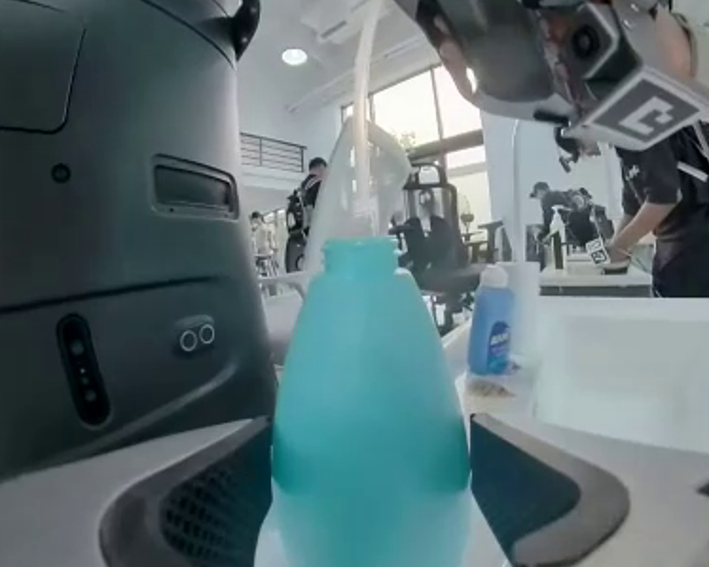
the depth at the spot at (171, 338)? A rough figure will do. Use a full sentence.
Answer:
The spot at (171, 338) is at a depth of 25 centimeters.
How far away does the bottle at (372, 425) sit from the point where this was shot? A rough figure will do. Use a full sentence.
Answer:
The camera depth at the bottle at (372, 425) is 7 centimeters.
